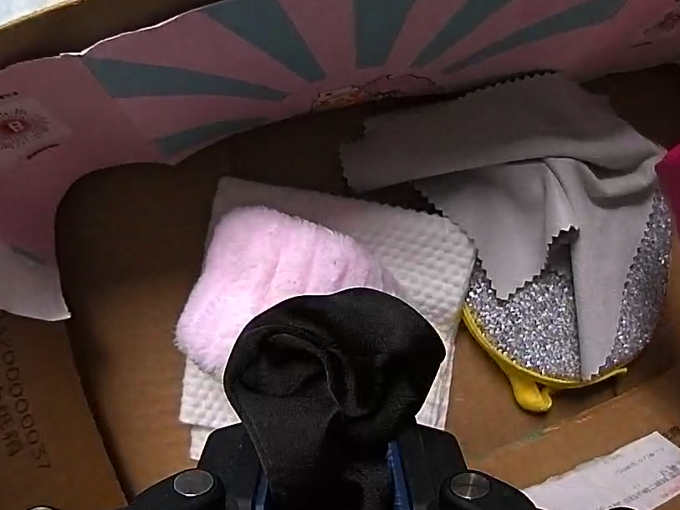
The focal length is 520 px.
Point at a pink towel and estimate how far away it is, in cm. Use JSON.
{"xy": [267, 257], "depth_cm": 14.1}
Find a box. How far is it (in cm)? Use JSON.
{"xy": [85, 430], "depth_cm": 16.3}
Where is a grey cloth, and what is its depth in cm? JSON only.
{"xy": [523, 162], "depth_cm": 17.3}
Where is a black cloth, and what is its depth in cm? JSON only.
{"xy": [323, 378], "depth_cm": 8.9}
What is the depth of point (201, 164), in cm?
18.4
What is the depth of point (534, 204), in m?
0.172
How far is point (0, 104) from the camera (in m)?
0.114
